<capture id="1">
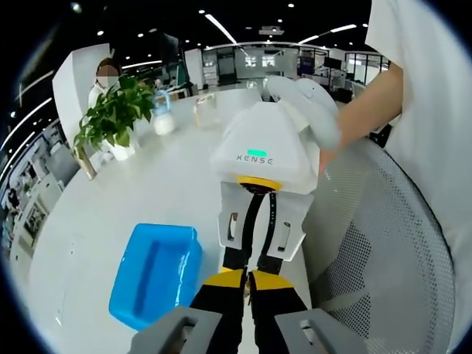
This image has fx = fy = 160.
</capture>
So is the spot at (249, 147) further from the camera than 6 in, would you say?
No.

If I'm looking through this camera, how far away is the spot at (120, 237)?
11 in.

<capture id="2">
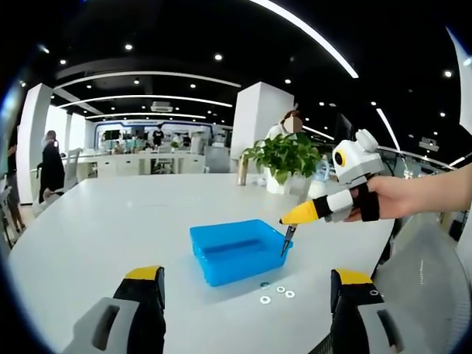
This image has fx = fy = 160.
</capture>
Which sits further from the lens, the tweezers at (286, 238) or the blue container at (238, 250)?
The blue container.

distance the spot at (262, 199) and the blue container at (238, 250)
16 in.

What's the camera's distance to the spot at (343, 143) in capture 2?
8 in.

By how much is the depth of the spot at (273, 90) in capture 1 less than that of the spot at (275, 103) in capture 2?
115 in.

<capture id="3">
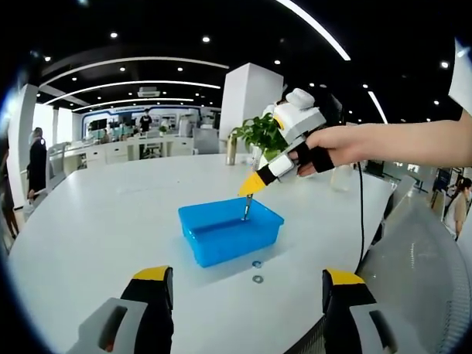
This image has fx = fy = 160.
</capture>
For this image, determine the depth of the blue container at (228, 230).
13 in.

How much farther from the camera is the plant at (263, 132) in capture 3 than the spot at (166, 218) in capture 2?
12 in.

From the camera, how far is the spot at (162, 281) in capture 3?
3 in.

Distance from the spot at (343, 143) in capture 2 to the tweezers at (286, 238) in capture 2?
7 in.

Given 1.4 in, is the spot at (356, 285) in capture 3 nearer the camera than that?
No.

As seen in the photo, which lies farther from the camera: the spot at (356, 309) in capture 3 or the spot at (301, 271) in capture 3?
The spot at (301, 271) in capture 3.

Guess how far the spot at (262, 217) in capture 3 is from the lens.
13 in.

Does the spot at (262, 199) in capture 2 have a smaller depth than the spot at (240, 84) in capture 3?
Yes.

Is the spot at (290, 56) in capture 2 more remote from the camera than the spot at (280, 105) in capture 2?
No.

